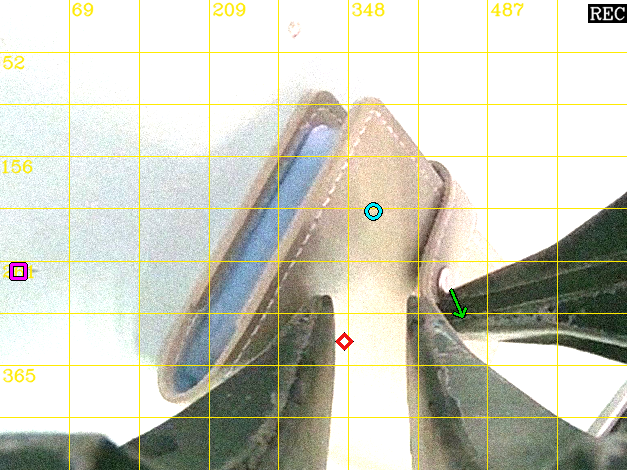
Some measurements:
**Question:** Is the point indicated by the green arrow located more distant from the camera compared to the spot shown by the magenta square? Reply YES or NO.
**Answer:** YES

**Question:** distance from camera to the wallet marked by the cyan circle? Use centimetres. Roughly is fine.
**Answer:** 16

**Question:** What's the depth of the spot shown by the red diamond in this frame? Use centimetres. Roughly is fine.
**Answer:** 16

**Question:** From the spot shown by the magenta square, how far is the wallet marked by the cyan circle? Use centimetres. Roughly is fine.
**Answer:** 7

